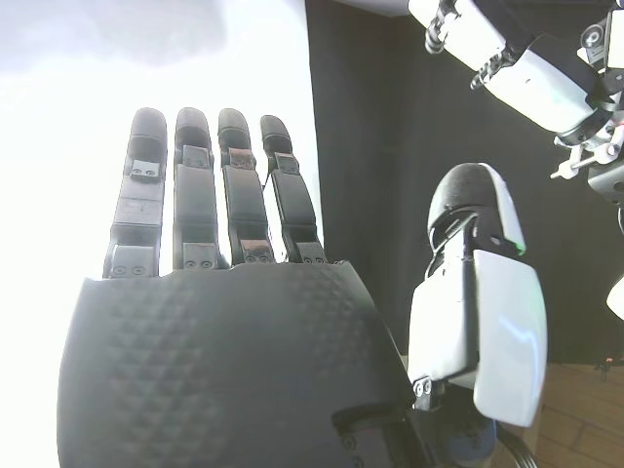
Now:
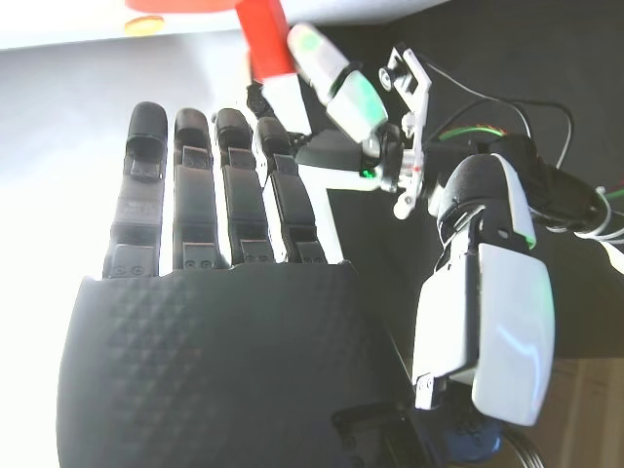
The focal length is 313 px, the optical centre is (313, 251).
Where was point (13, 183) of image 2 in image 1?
[6, 77]
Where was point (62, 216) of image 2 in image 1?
[55, 127]
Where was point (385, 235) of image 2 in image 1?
[363, 225]
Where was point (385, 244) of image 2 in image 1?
[361, 233]
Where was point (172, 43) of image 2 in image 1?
out of view
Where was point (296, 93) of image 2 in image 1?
[307, 65]
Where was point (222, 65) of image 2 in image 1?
[244, 17]
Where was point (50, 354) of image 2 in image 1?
[13, 275]
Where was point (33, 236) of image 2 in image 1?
[18, 140]
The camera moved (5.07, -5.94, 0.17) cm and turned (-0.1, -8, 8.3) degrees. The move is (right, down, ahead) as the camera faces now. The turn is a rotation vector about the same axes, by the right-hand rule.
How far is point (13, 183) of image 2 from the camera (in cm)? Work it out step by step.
Same point in image 1: (6, 77)
Lens distortion: too large to triangulate
Estimated depth ≈ 34.1 cm
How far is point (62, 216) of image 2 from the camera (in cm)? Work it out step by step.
Same point in image 1: (55, 127)
Lens distortion: too large to triangulate
Estimated depth ≈ 37.6 cm
